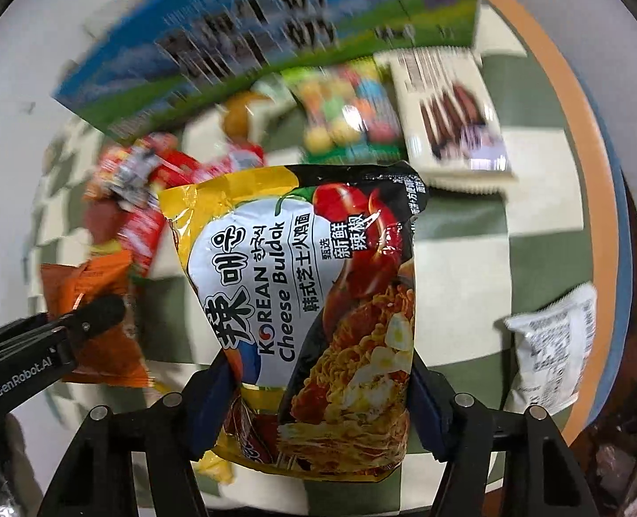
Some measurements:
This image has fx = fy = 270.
Operator: Calculate the distance from the cream sausage packet at pixel (452, 120) to the colourful candy bag at pixel (350, 111).
Robot: 0.070 m
Operator: If you stretched a string from the spot at pixel (236, 206) straight to the spot at pixel (369, 385), how long would it be?
Robot: 0.079 m
Operator: Estimate, in the real 3D scene, the distance from the spot at pixel (254, 108) to the spot at pixel (126, 118).
Robot: 0.138 m
Operator: Tell me: the spot at pixel (236, 206) or the cream sausage packet at pixel (452, 120), which is nearer the camera?
Robot: the spot at pixel (236, 206)
Operator: Work out how far the colourful candy bag at pixel (350, 111) is from the camera's viewpoint.
Robot: 0.168 m
Operator: Is the spot at pixel (310, 220) farther from the camera than the spot at pixel (254, 108)? Return a boolean.
Robot: false
Operator: What's the range from the camera to the spot at pixel (310, 467)?
Robot: 0.092 m
Operator: Check if the spot at pixel (547, 281) is closer to camera than the spot at pixel (369, 385). Return a boolean.
Robot: false
